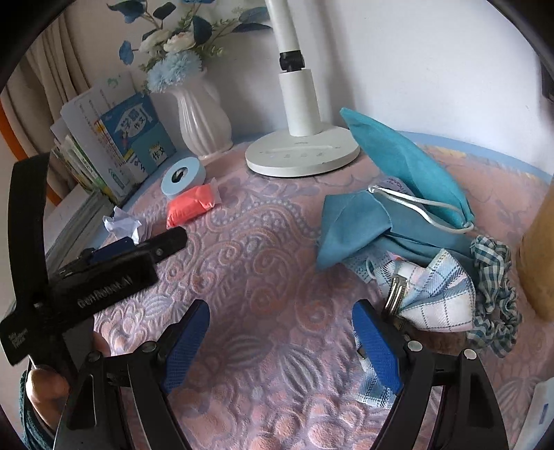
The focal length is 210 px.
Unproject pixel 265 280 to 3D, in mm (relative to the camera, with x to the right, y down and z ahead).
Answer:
(-10, 27, 159)

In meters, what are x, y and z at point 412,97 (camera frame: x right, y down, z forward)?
(0.212, -0.234, 0.229)

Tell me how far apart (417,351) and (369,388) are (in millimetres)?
49

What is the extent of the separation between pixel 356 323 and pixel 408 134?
0.328 meters

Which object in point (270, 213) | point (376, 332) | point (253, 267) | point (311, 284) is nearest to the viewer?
point (376, 332)

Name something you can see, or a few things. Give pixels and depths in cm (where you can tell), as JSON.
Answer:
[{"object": "crumpled white wrapper", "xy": [121, 224], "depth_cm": 20.5}, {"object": "tan container", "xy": [539, 242]}, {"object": "metal clip", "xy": [436, 294], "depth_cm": 7.9}, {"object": "checked scrunchie", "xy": [498, 300]}, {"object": "red-orange soft packet", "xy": [189, 205], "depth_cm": 22.1}]

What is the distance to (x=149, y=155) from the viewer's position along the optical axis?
0.432m

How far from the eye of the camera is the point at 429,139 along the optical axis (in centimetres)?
24.7

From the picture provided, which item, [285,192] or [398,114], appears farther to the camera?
[398,114]

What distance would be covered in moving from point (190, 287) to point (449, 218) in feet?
0.682

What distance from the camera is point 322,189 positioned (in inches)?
8.22

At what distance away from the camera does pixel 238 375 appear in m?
0.117

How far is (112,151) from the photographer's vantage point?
343 mm

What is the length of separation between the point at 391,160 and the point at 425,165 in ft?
0.107

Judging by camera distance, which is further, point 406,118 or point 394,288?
point 406,118

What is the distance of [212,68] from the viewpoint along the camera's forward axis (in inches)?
11.50

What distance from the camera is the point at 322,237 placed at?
13.6 centimetres

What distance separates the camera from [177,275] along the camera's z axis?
18.6cm
